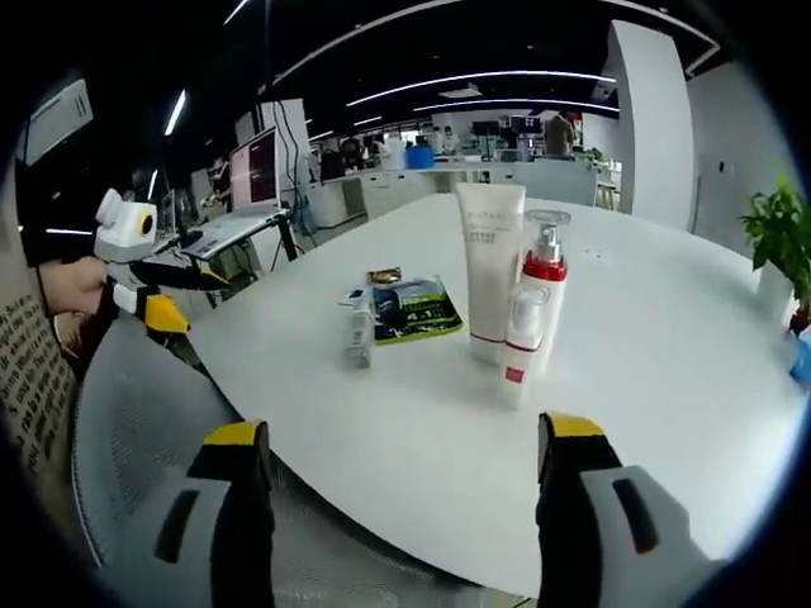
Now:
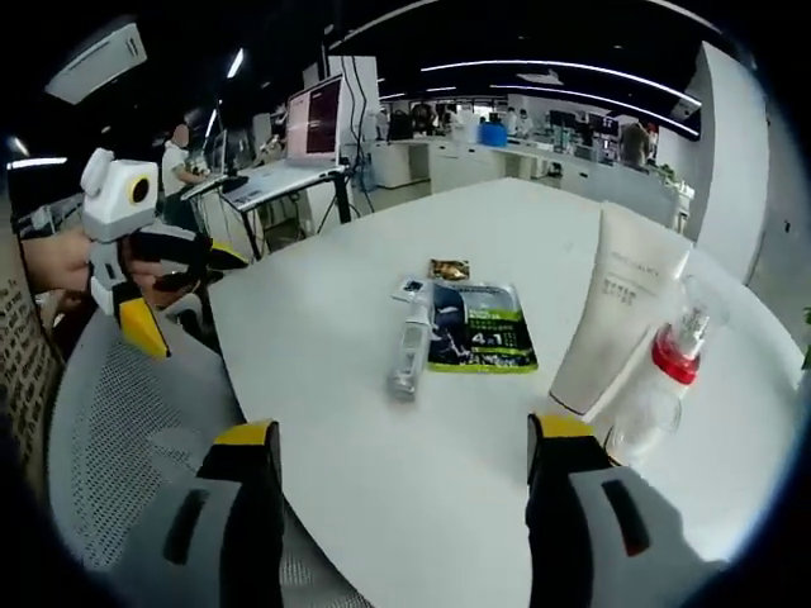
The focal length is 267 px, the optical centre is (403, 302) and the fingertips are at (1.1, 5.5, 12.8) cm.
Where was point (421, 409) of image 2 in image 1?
[375, 372]
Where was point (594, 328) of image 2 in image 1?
[476, 270]
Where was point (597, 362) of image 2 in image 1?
[490, 294]
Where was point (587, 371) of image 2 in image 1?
[486, 304]
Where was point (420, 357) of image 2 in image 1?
[367, 334]
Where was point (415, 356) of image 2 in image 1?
[362, 333]
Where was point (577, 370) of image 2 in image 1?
[479, 306]
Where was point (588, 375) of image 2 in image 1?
[488, 307]
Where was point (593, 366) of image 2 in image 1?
[488, 298]
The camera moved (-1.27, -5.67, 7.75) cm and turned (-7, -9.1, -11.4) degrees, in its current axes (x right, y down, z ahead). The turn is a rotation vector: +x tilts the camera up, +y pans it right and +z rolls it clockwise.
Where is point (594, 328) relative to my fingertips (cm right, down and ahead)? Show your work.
Match in image 1: (476, 270)
Lens distortion: too large to triangulate
Depth ≈ 13.8 cm
Right of the camera ≈ 12.3 cm
Down from the camera ≈ 1.7 cm
Offset = (right, down, depth) - fingertips = (12.3, 1.7, 13.8) - (1.1, 5.5, 12.8) = (11.2, -3.8, 1.0) cm
Is that point where the fingertips would close? no
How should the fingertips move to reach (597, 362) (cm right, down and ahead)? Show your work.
Match in image 1: (490, 294)
Lens distortion: too large to triangulate
Depth ≈ 14.3 cm
Right of the camera ≈ 13.2 cm
Down from the camera ≈ 4.1 cm
Offset = (right, down, depth) - fingertips = (13.2, 4.1, 14.3) - (1.1, 5.5, 12.8) = (12.1, -1.4, 1.5) cm
Is that point where the fingertips would close? no
